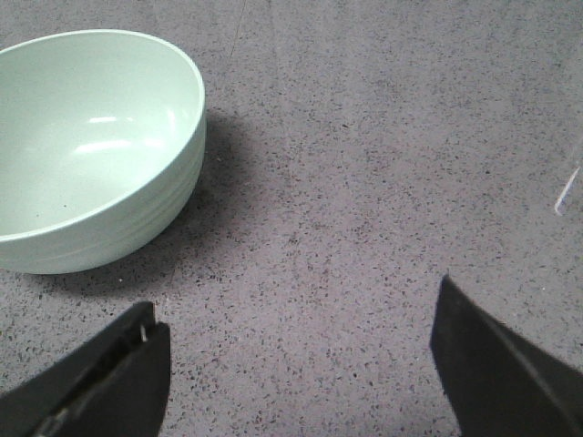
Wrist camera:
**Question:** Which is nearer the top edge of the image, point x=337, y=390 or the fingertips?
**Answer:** The fingertips are closer to the top edge than point x=337, y=390.

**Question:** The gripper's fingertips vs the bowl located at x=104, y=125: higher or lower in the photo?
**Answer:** In the photo, the gripper's fingertips appear lower than the bowl located at x=104, y=125.

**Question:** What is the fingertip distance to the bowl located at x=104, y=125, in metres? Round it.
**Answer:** Distance from the claw tips to the bowl located at x=104, y=125 is estimated at 0.32 metres.

